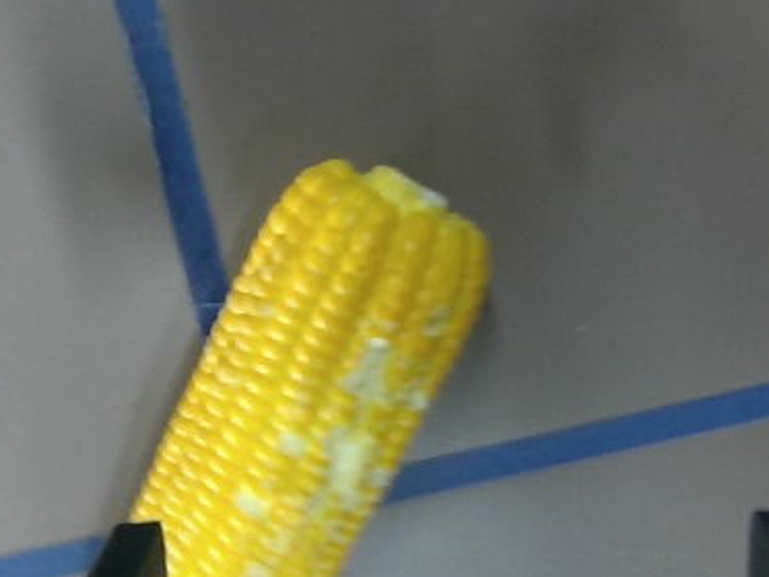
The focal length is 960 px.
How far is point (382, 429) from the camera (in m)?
0.21
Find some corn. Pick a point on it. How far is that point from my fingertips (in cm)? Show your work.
Where the fingertips would meet: pixel (450, 538), depth ≈ 16.0 cm
Corn: pixel (355, 299), depth ≈ 20.1 cm
Forward = object depth − fingertip depth = 20.1 − 16.0 = 4.1 cm
Right of the fingertips ≈ -1.7 cm
Down from the fingertips ≈ -3.6 cm
Straight-line distance = √(forward² + right² + down²) = √(4.1² + (-1.7)² + (-3.6)²) = 5.7 cm
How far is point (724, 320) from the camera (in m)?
0.25
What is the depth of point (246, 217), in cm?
23.8
